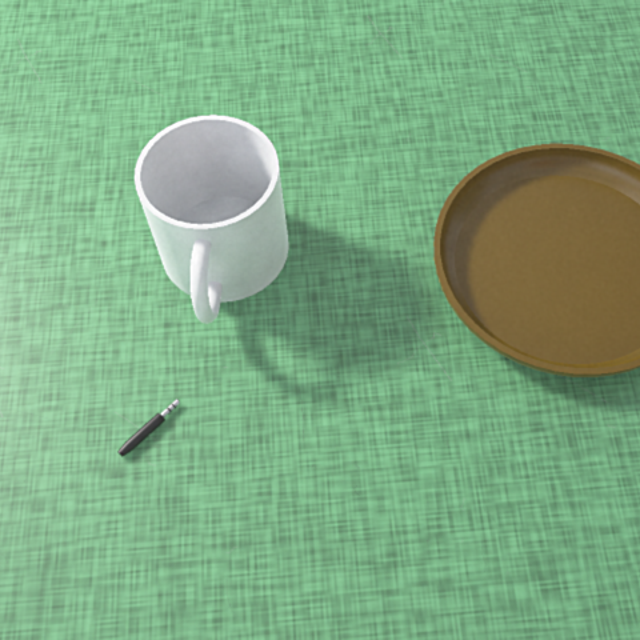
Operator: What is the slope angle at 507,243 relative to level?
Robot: about 0 degrees
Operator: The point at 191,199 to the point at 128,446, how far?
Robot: about 17.7cm
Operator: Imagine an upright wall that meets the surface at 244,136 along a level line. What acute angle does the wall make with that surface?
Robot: about 0 degrees
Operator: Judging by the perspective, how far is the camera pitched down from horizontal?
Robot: about 60 degrees
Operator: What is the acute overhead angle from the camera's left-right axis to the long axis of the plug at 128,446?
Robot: about 46 degrees
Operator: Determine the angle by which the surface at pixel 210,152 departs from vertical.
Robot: about 0 degrees
